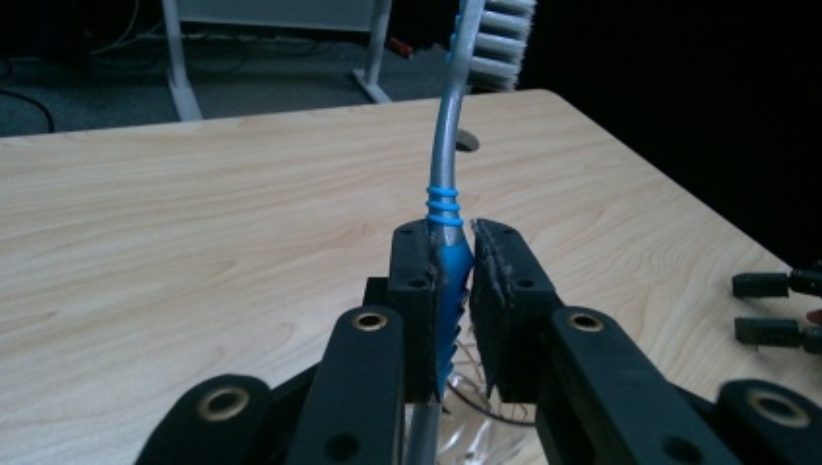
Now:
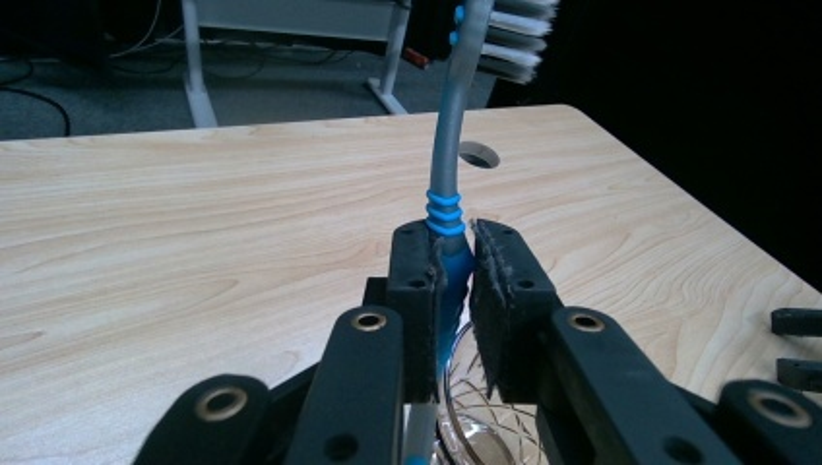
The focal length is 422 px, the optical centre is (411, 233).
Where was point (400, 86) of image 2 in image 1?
[384, 76]
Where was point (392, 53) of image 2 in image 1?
[376, 43]
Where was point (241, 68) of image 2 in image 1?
[224, 62]
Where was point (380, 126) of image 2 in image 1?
[365, 115]
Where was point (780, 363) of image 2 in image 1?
[737, 321]
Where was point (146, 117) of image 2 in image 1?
[131, 114]
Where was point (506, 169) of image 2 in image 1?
[486, 152]
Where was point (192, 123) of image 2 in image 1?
[178, 117]
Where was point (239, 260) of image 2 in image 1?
[235, 243]
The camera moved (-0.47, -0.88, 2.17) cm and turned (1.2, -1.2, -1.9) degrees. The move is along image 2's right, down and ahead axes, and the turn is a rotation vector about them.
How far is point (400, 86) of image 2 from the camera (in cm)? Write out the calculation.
Same point in image 1: (384, 76)
Lens distortion: small
With the camera's turn undone = (384, 76) rotated by (-1.2, 1.2, 1.9) degrees = (398, 85)
Shift in x = 398 - 400 = -2 px, too small to triangulate
Estimated depth: about 198.9 cm
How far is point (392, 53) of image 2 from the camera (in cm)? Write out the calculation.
Same point in image 1: (376, 43)
Lens distortion: small
With the camera's turn undone = (376, 43) rotated by (-1.2, 1.2, 1.9) degrees = (391, 53)
Shift in x = 391 - 392 = -1 px, too small to triangulate
Estimated depth: about 165.6 cm
